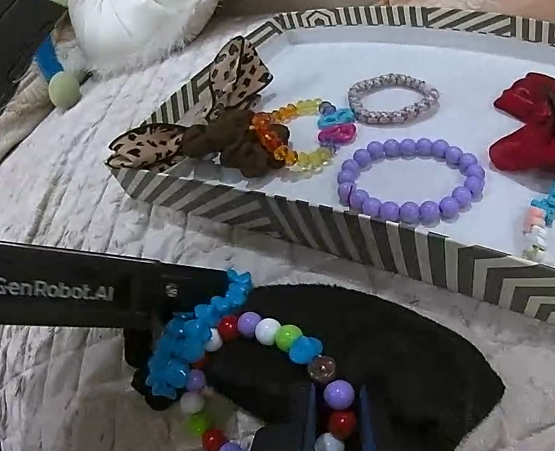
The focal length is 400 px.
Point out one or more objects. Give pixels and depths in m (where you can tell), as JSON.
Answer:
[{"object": "black pouch", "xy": [390, 345], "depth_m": 0.108}, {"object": "multicolored bead bracelet", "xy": [291, 335]}]

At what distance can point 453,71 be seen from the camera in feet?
0.829

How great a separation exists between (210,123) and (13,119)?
549mm

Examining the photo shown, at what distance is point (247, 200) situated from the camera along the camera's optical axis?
17.8 centimetres

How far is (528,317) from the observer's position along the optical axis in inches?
5.00

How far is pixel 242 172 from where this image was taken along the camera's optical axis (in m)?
0.228

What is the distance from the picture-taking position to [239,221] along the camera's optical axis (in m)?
0.203

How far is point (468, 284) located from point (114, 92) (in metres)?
0.525

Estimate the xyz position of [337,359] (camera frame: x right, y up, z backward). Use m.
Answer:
(0.017, -0.039, -0.110)

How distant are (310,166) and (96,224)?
0.550ft

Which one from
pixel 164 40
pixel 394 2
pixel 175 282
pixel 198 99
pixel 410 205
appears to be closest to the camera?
pixel 175 282

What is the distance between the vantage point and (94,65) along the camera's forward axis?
57.7cm

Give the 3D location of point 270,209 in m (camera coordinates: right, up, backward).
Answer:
(-0.003, 0.007, -0.174)

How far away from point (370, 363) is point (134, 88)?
0.484m

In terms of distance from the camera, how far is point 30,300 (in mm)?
84

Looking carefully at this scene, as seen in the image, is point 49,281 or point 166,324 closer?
point 49,281

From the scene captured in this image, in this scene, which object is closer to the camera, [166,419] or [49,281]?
[49,281]

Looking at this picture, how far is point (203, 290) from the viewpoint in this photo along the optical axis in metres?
0.153
